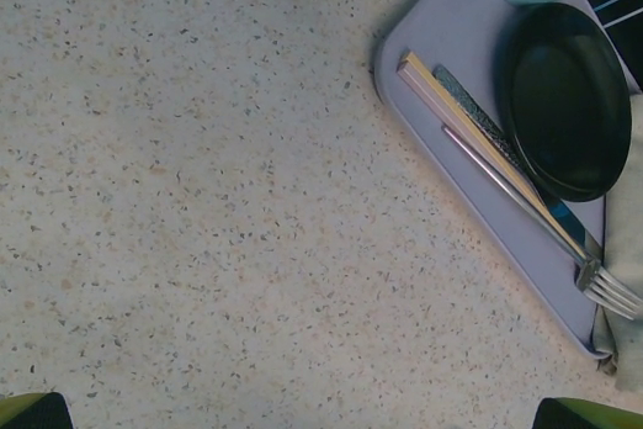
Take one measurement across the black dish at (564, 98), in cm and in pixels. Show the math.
Actual size ≈ 14.9 cm
Edges: (538, 6), (590, 200)
Size in the image = sqrt((590 - 538)^2 + (200 - 6)^2) = 201 px
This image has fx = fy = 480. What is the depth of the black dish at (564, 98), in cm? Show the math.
Distance from the camera = focal length * actual size / size in the image = 480 * 14.9 / 201 = 35.6 cm
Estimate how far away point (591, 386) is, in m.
0.39
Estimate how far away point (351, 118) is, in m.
0.29
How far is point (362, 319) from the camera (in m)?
0.29
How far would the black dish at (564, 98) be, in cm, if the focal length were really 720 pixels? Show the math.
Distance from the camera = focal length * actual size / size in the image = 720 * 14.9 / 201 = 53.4 cm
